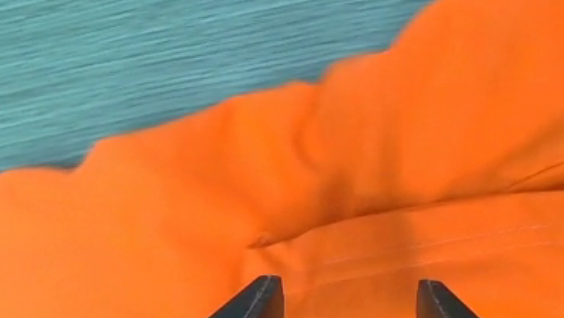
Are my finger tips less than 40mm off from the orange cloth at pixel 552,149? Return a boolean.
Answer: False
